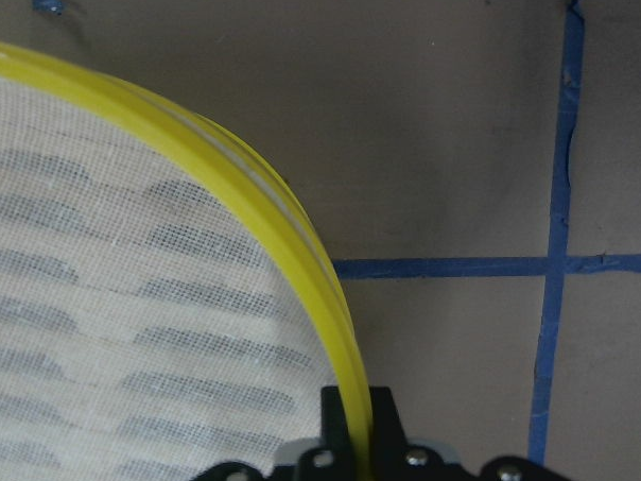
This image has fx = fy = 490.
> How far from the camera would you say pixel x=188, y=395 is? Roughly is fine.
0.16 meters
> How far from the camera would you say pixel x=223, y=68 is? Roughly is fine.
0.23 meters
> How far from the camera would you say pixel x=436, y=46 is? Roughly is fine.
0.23 meters
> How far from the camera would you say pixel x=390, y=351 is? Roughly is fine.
0.26 meters
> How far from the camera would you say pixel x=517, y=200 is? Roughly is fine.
0.25 meters
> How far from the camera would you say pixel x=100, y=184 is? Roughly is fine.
0.14 meters
